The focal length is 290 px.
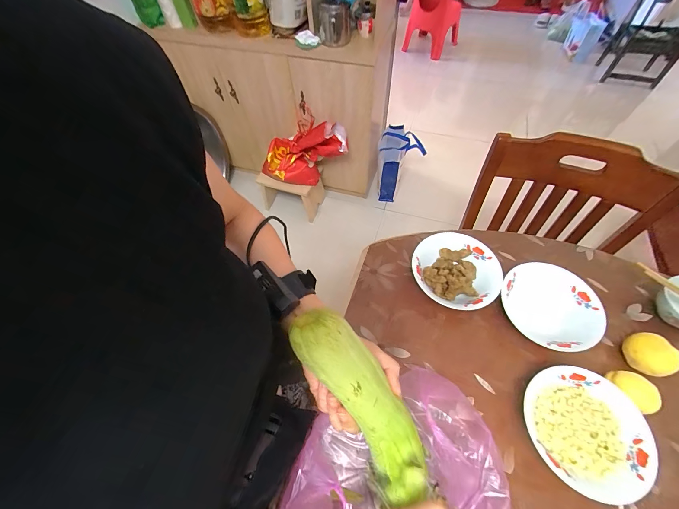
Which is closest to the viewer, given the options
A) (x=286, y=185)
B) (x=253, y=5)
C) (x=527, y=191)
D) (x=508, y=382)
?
(x=508, y=382)

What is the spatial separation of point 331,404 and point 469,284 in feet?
1.25

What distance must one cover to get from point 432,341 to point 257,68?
57.12 inches

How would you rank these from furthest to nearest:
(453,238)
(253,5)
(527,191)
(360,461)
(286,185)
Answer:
(286,185)
(253,5)
(527,191)
(453,238)
(360,461)

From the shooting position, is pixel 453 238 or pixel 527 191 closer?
pixel 453 238

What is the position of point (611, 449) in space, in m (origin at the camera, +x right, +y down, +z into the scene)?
(0.406, 0.291, 0.433)

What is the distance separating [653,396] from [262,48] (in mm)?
1662

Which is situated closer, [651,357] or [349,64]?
[651,357]

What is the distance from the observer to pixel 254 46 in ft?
4.29

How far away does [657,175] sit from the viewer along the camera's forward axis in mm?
600

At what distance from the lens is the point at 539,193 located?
75.9cm

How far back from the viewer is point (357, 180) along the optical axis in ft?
5.72

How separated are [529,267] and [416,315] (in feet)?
0.80

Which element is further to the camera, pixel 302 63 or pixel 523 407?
pixel 302 63

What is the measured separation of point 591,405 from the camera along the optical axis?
45.6 cm

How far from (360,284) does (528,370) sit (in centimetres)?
34.5

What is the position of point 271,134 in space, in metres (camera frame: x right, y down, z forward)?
(-0.376, -0.663, 1.598)

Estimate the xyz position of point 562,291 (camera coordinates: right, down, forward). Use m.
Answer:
(0.432, 0.071, 0.561)

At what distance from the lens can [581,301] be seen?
0.55 meters

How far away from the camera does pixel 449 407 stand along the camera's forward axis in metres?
0.50

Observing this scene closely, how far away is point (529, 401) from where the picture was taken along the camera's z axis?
472mm

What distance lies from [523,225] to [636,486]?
606mm

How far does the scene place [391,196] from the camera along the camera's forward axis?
1750 mm
